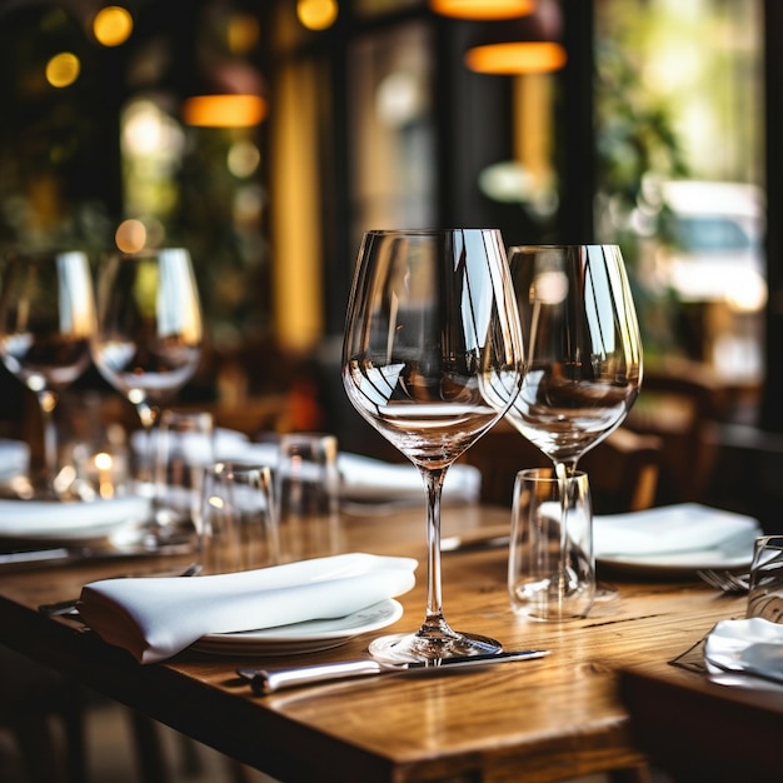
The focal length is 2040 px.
The direct distance between the knife at pixel (369, 669) and the white cloth napkin at pixel (237, 601) works out to 101 millimetres.
The direct distance between the white plate at pixel (303, 633) and the wine glass at pixel (433, 375) works out to 164 millimetres.
Taking its longest dimension, the wine glass at pixel (433, 375) measures about 226 millimetres.
Along the camera's viewing axis, the knife at pixel (369, 669) is 1079 millimetres out.
For the wine glass at pixel (433, 375), the width is 94 millimetres.
Seen from the camera, the wine glass at pixel (433, 375) lies at a depth of 1082 millimetres.
